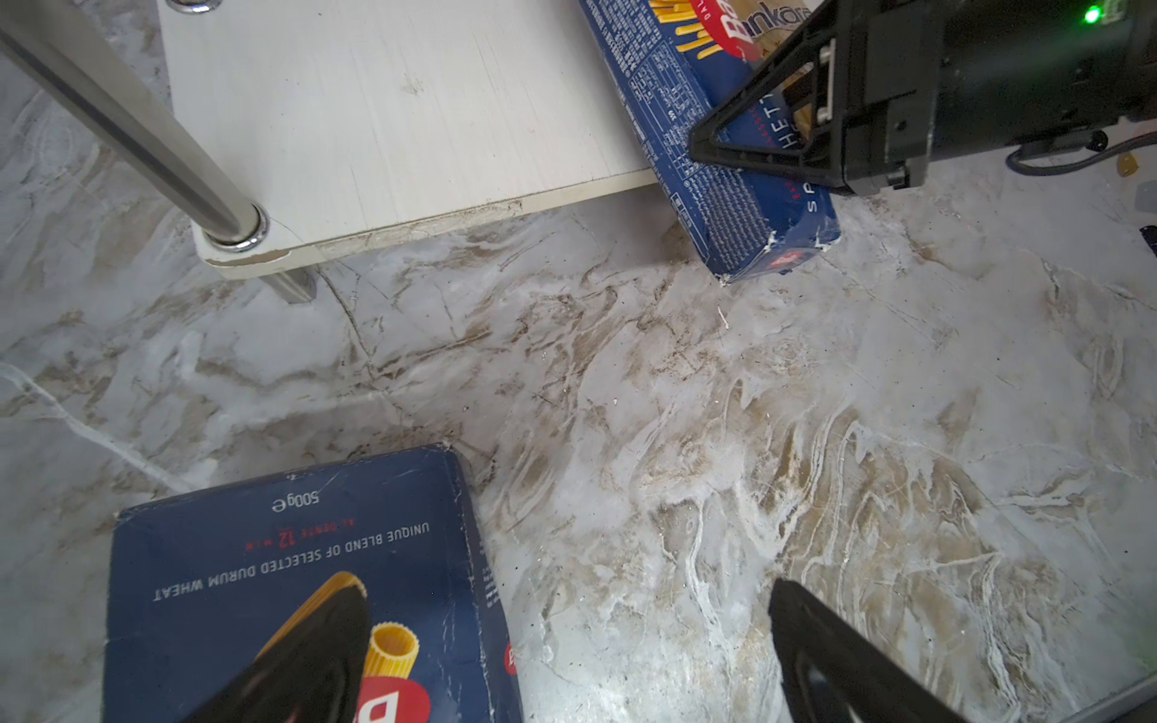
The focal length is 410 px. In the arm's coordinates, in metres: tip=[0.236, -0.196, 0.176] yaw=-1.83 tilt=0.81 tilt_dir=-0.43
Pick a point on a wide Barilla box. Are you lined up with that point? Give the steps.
Wide Barilla box: at (303, 596)
Going straight down, the gripper lands at: (526, 553)
Error right in the image ≈ -0.096 m
Error up in the image ≈ -0.010 m
Image right, in the arm's axes = (cos(yaw), sin(yaw)) = (cos(-1.83), sin(-1.83)) = (-0.256, -0.967)
Image up, in the arm's axes = (-sin(yaw), cos(yaw)) = (0.967, -0.256)
Move = error right * image right + error up * image up = -0.096 * (-0.256, -0.967) + (-0.010) * (0.967, -0.256) = (0.015, 0.095) m
New position = tip + move = (0.236, -0.196) + (0.015, 0.095) = (0.251, -0.101) m
Distance to move = sqrt(0.015^2 + 0.095^2) = 0.096 m
Lined up (within 0.02 m)? 0.096 >= 0.02, so no
